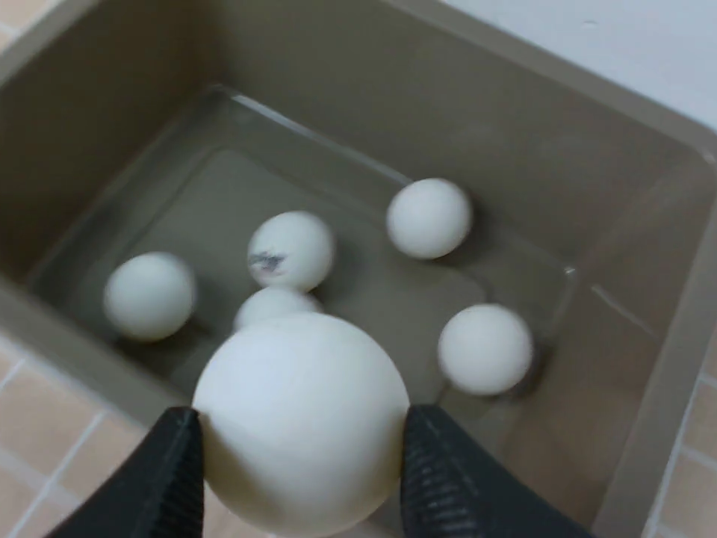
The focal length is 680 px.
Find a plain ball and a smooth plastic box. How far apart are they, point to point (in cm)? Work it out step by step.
Plain ball: at (149, 288), depth ≈ 29.8 cm
Smooth plastic box: at (172, 118), depth ≈ 39.3 cm
Gap in the image plane ≈ 9.8 cm
Depth gap = 39.3 - 29.8 = 9.5 cm
Straight-line distance = √(gap in the image plane² + depth gap²) = √(9.8² + 9.5²) = 13.6 cm
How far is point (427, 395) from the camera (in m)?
0.319
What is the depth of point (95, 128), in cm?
34.5
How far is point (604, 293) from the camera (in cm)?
31.6
